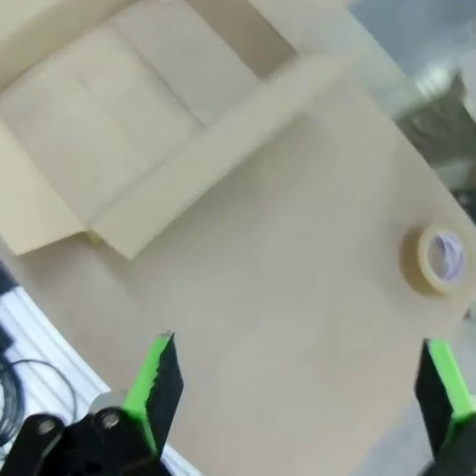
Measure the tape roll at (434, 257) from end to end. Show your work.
True size ≈ 10.5 cm
Edge pixels: (434, 225), (434, 294)
Apparent size = 294 − 225 = 69 px
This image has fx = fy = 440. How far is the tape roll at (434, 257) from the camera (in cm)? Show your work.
Depth = focal length × true size / apparent size = 440 × 10.5 / 69 = 67.0 cm
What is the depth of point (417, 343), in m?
0.652
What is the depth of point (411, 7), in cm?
211.0
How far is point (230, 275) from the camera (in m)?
0.573
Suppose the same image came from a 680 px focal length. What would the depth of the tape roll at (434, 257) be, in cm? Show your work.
Depth = focal length × true size / apparent size = 680 × 10.5 / 69 = 103.5 cm
